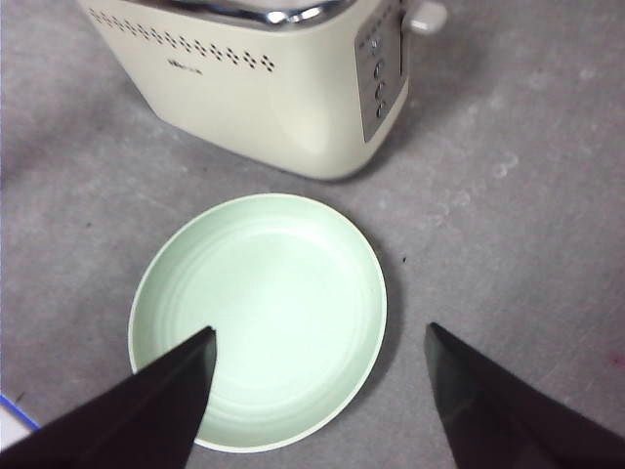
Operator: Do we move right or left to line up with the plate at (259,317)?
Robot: In the photo, the plate at (259,317) is found to the left of the gripper.
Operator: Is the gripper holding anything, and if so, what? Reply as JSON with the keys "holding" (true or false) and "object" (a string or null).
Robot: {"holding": false, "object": null}
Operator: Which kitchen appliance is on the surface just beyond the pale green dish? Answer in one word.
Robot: Toaster
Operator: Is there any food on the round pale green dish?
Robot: No, the dish is empty.
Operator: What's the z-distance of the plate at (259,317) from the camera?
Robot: The distance between the lens and the plate at (259,317) is 35.2 cm.
